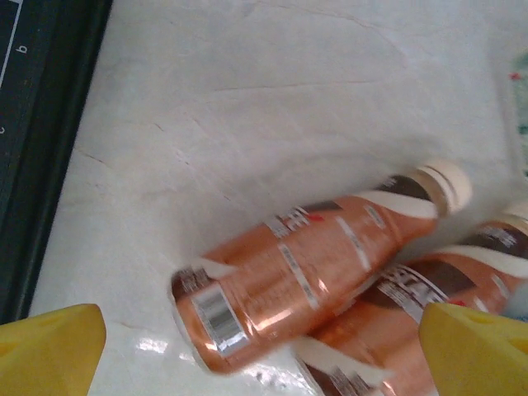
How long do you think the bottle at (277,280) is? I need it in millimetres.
162
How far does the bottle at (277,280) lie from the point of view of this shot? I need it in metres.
0.141
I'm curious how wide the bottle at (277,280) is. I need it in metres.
0.050
